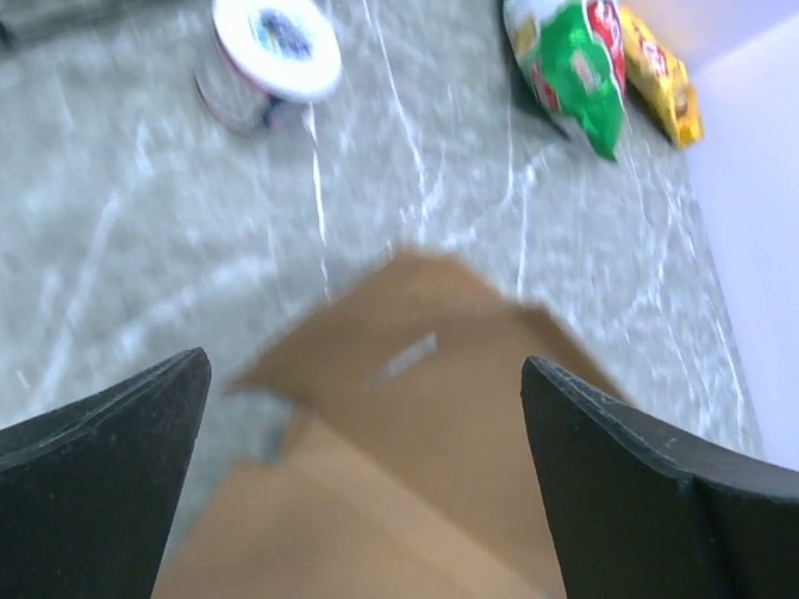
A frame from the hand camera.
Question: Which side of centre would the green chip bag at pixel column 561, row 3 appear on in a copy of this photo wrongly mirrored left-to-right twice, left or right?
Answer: Right.

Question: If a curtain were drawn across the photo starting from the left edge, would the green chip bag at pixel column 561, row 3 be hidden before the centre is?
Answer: No.

